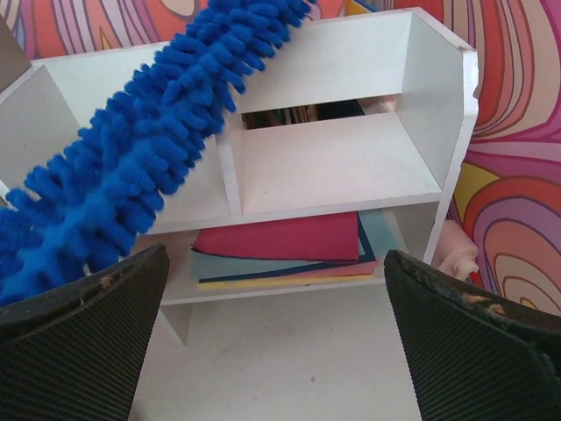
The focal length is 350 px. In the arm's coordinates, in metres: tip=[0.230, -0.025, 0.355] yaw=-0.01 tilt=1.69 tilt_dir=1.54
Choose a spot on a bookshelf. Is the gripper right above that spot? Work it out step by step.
Bookshelf: pixel (351, 167)
Spot straight below the gripper: below the image
Error right in the image ≈ 0.062 m
Error up in the image ≈ 0.190 m
Image right, in the arm's axes = (cos(yaw), sin(yaw)) = (cos(-0.01), sin(-0.01)) = (1.000, -0.010)
Image up, in the arm's axes = (-sin(yaw), cos(yaw)) = (0.010, 1.000)
Move = error right × image right + error up × image up = 0.062 × (1.000, -0.010) + 0.190 × (0.010, 1.000) = (0.064, 0.189) m
New position = tip + move = (0.230, -0.025) + (0.064, 0.189) = (0.294, 0.164) m
Length of the move = √(0.064² + 0.189²) = 0.200 m
Lined up (within 0.02 m)? 0.200 ≥ 0.02, so no
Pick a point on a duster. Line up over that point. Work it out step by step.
Duster: pixel (141, 158)
Spot straight below the gripper: below the image
Error right in the image ≈ -0.072 m
Error up in the image ≈ 0.059 m
Image right, in the arm's axes = (cos(yaw), sin(yaw)) = (cos(-0.01), sin(-0.01)) = (1.000, -0.010)
Image up, in the arm's axes = (-sin(yaw), cos(yaw)) = (0.010, 1.000)
Move = error right × image right + error up × image up = -0.072 × (1.000, -0.010) + 0.059 × (0.010, 1.000) = (-0.071, 0.060) m
New position = tip + move = (0.230, -0.025) + (-0.071, 0.060) = (0.159, 0.035) m
Length of the move = √((-0.071)² + 0.060²) = 0.093 m
Lined up to begin with (within 0.02 m)? 0.093 ≥ 0.02, so no
